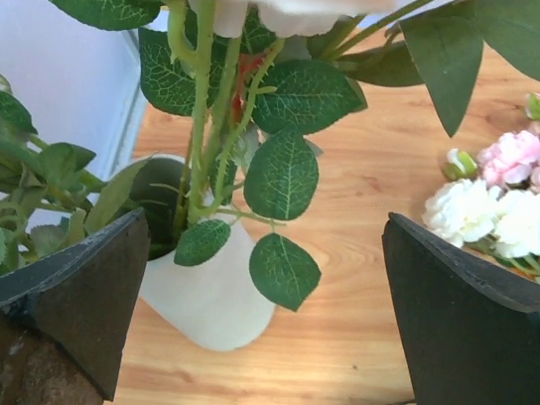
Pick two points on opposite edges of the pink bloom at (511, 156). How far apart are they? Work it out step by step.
Real size: about 4.3 cm
Opposite edges: (498, 140), (527, 177)
Size in pixels = sqrt((527 - 498)^2 + (177 - 140)^2) = 47 px
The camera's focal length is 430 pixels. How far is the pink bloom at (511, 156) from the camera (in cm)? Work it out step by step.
Depth = focal length * real size / size in pixels = 430 * 4.3 / 47 = 39.3 cm
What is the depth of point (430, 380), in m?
0.11
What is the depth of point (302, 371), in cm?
38.4
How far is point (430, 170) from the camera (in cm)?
46.9
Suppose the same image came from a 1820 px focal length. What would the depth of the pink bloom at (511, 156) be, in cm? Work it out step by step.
Depth = focal length * real size / size in pixels = 1820 * 4.3 / 47 = 166.5 cm
